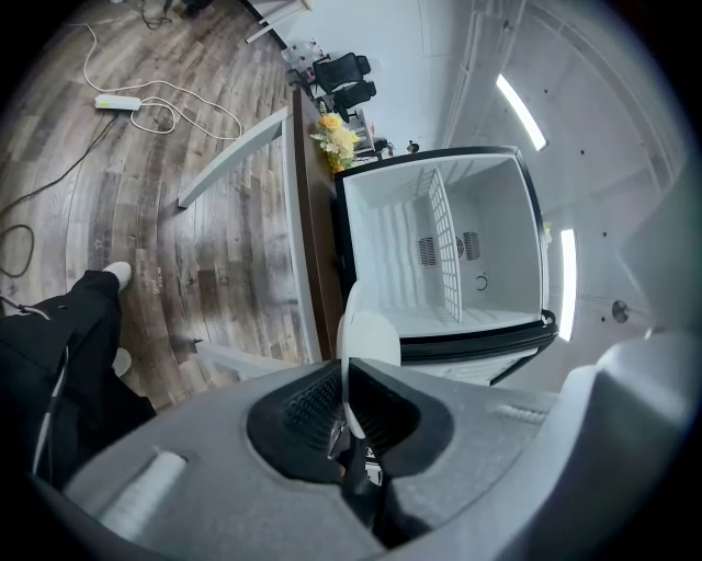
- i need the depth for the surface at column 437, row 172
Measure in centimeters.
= 31.7
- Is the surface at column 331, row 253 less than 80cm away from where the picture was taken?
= yes
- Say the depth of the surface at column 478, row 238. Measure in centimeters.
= 45.0
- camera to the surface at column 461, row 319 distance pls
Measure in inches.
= 12.8
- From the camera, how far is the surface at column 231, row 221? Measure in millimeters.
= 864
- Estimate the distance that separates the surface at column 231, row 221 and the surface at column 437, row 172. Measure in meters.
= 1.075
